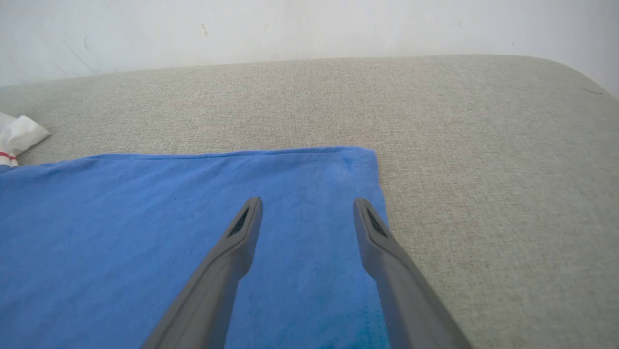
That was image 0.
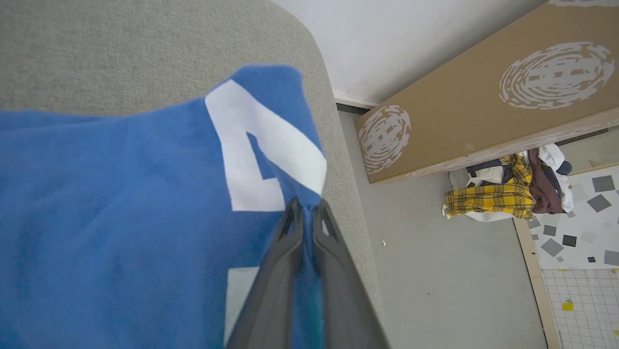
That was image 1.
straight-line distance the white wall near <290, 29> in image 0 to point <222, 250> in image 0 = 44 centimeters
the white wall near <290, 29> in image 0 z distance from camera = 41 centimeters
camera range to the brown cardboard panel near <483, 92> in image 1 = 53 centimeters
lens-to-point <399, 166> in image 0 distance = 18 centimeters
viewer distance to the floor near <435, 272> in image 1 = 86 centimeters
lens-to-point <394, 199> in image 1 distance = 86 centimeters
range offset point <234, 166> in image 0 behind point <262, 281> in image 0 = 5 centimeters
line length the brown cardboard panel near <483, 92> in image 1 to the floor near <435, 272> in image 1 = 61 centimeters
